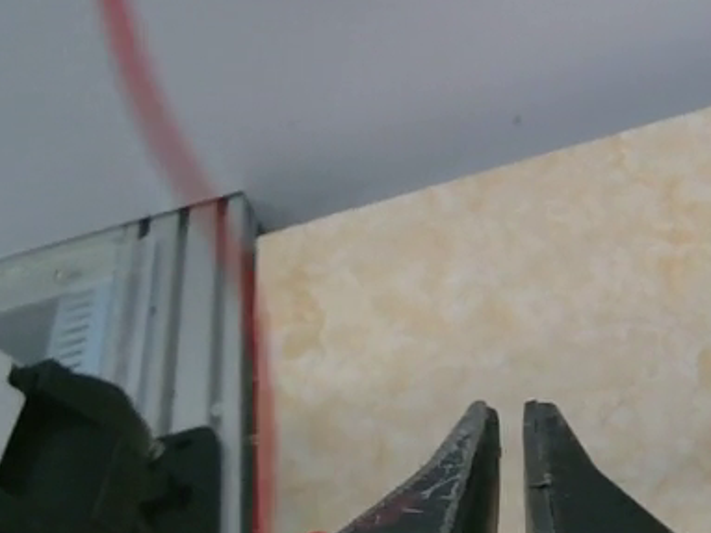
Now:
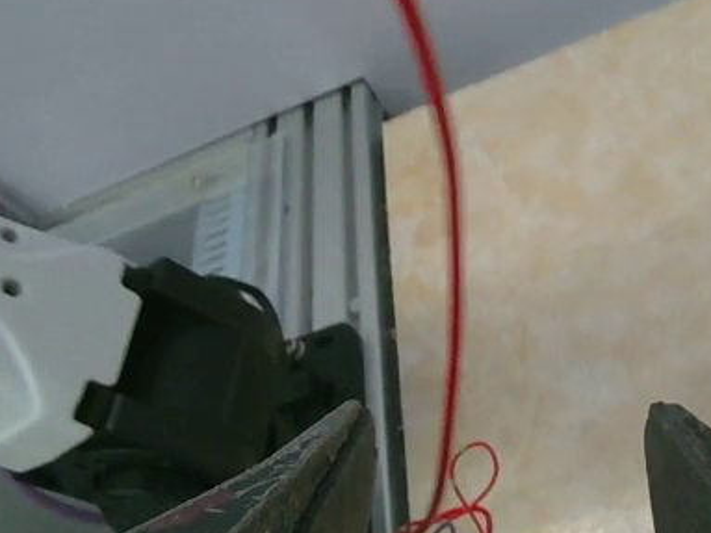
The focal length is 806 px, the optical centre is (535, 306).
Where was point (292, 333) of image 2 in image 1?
[153, 433]
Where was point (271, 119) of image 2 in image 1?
[144, 222]
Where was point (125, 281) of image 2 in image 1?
[11, 379]
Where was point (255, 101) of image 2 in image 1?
[131, 208]
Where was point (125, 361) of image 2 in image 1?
[4, 456]
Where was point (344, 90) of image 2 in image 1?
[221, 201]
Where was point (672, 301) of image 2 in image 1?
hidden
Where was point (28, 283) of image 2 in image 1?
out of view
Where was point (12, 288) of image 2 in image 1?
out of view
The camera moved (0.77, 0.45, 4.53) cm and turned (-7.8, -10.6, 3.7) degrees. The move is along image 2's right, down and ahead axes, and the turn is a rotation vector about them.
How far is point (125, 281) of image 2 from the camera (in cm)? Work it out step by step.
Match in image 1: (11, 379)
Lens distortion: small
With the camera's turn undone = (11, 379) rotated by (7.8, 10.6, -3.7) degrees = (206, 293)
Disparity in x = 206 - 125 = 81 px
Pixels from centre = 206 - 535 = -329 px
Depth = (focal length * move right - pixels from centre * move ahead) / disparity = (806 * 0.77 - (-329) * 4.53) / 81 = (620.62 - (-1490.37)) / 81 = 2110.99 / 81 = 26.1 cm
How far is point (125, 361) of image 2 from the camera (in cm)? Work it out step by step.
Match in image 1: (4, 456)
Lens distortion: too large to triangulate
Estimated depth ≈ 26.4 cm
